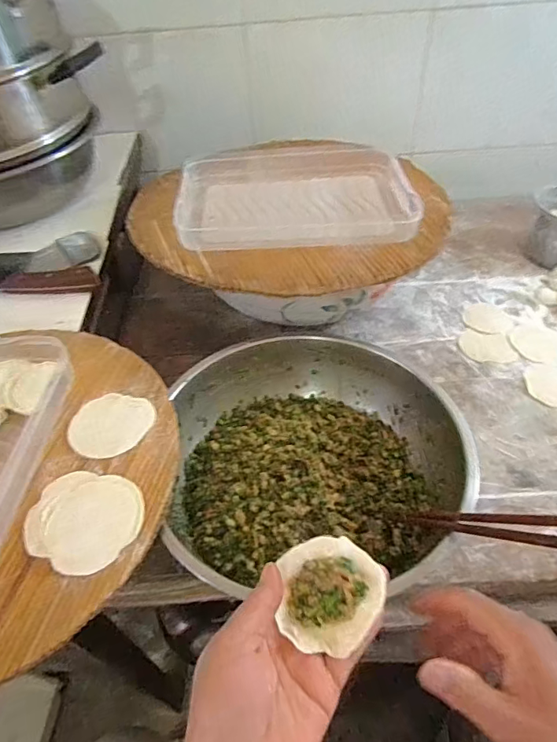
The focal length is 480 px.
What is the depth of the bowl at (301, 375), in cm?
50.3
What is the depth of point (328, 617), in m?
0.299
